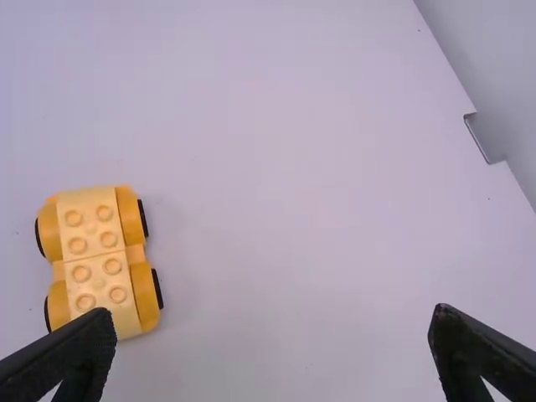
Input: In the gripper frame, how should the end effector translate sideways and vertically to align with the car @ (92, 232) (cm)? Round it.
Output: Move 10 cm to the left and 2 cm down.
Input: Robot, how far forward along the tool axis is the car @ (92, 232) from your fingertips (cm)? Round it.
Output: 9 cm ahead.
